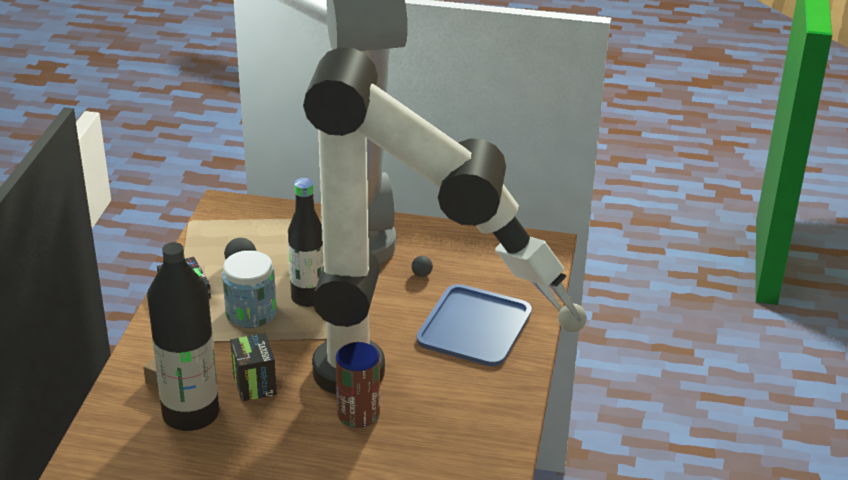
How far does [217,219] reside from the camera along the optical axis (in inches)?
102.84

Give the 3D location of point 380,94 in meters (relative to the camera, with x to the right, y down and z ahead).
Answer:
(-0.060, -0.201, 1.958)

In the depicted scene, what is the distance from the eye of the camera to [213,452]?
2117 mm

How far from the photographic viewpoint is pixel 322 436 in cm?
214.9

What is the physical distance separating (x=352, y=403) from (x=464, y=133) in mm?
852

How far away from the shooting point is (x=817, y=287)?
12.791ft

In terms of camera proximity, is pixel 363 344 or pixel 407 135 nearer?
pixel 407 135

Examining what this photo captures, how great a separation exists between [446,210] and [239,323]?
0.512 metres

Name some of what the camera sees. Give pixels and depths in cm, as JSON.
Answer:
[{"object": "ball", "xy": [571, 319], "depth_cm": 211.7}, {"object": "bottle", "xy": [183, 343], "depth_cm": 205.5}]

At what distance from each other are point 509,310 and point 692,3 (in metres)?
3.207

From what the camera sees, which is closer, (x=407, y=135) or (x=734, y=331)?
(x=407, y=135)

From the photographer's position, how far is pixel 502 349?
2316 millimetres

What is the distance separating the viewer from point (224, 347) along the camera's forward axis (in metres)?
2.315

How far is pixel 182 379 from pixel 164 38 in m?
3.131

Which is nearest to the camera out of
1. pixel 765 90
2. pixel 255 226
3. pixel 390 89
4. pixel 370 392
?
pixel 370 392

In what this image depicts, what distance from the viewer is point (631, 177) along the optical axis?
4338mm

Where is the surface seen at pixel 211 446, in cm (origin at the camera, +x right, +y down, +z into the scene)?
(-31.9, 31.0, 212.8)

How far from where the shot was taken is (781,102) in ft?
12.464
